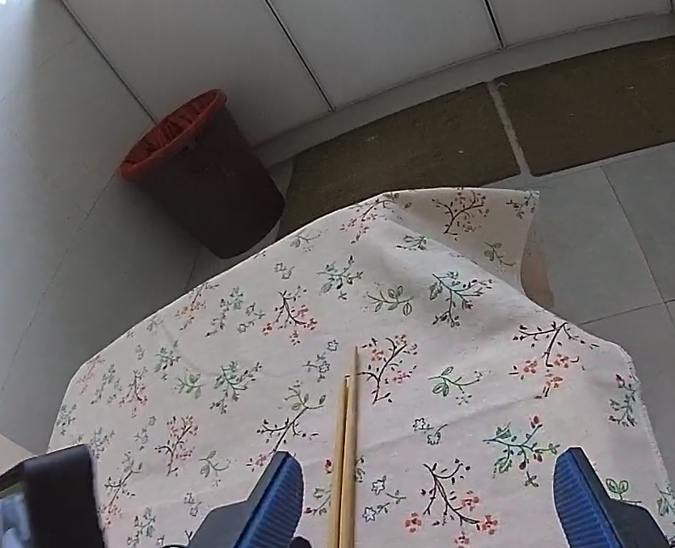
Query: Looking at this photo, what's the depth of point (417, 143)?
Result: 99.8 cm
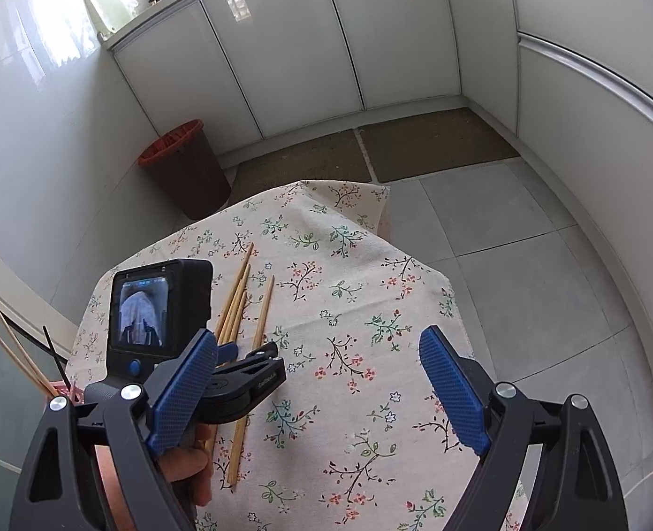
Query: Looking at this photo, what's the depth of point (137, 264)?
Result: 44.5 cm
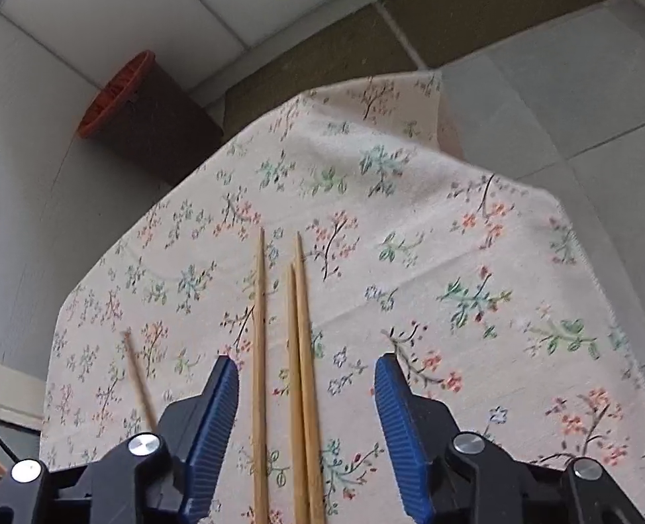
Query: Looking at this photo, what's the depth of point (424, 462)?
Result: 7.4 cm
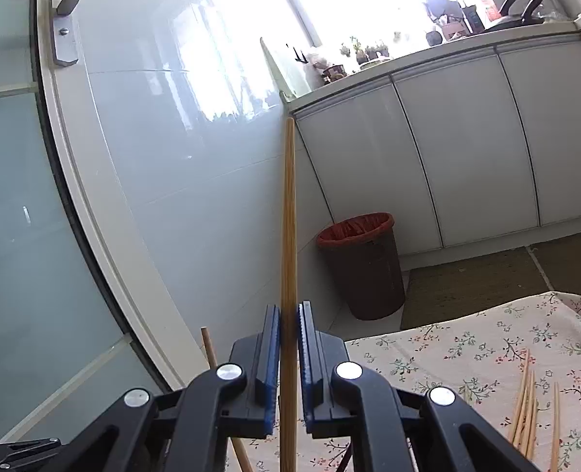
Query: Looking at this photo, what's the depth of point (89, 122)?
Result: 31.8 cm
